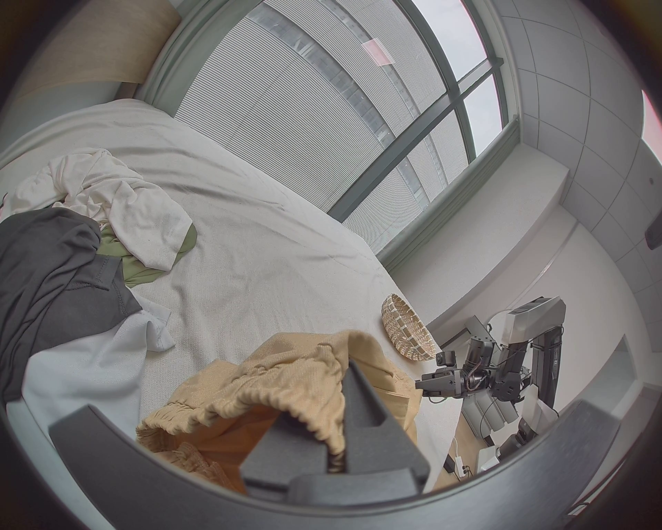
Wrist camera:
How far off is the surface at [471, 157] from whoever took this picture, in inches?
60.5
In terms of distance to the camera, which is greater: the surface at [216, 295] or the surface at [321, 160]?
surface at [321, 160]
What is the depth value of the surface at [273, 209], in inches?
24.5
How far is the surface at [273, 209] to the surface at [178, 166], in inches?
13.5
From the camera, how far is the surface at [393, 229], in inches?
71.5
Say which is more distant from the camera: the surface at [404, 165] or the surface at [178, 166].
surface at [404, 165]
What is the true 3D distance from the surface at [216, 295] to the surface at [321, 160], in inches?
48.5
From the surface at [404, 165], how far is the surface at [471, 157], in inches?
44.0
